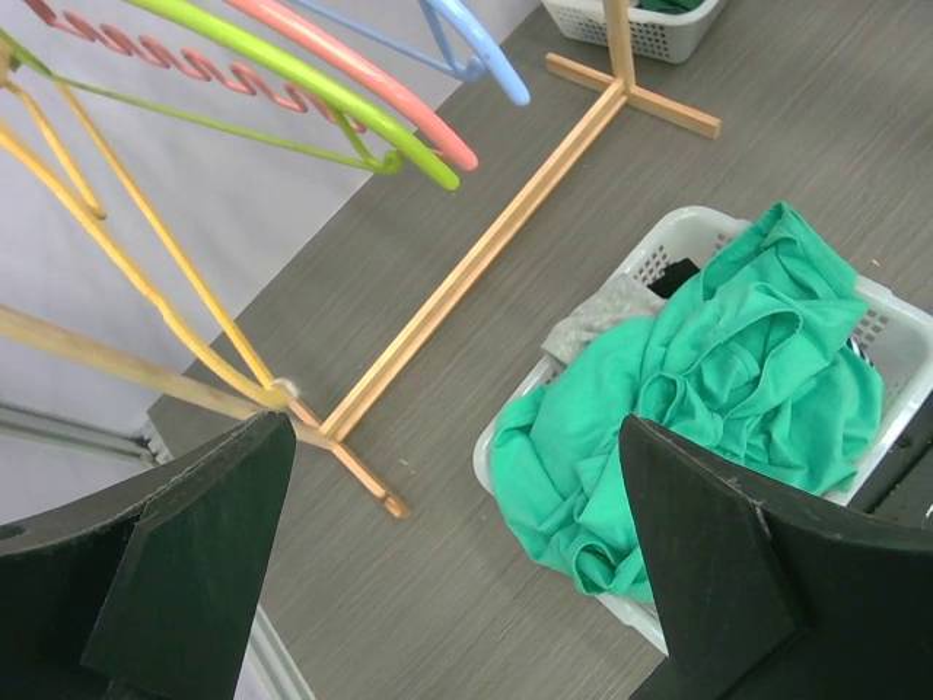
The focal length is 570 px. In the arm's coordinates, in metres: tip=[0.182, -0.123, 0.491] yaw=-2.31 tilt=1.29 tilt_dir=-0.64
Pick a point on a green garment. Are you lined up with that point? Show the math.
Green garment: pixel (744, 365)
Spot straight below the gripper: (600, 529)
Gap right in the image ≈ 0.118 m
Gap up in the image ≈ 0.117 m
Image right, in the arm's axes = (cos(yaw), sin(yaw)) = (cos(-2.31), sin(-2.31)) = (-0.674, -0.739)
Image up, in the arm's axes = (-sin(yaw), cos(yaw)) = (0.739, -0.674)
Move = gap right · image right + gap up · image up = 0.118 · (-0.674, -0.739) + 0.117 · (0.739, -0.674) = (0.007, -0.166) m
New position = tip + move = (0.182, -0.123) + (0.007, -0.166) = (0.189, -0.289) m
Length of the move = √(0.007² + (-0.166)²) = 0.166 m
Lined up (within 0.02 m)? 0.166 ≥ 0.02, so no
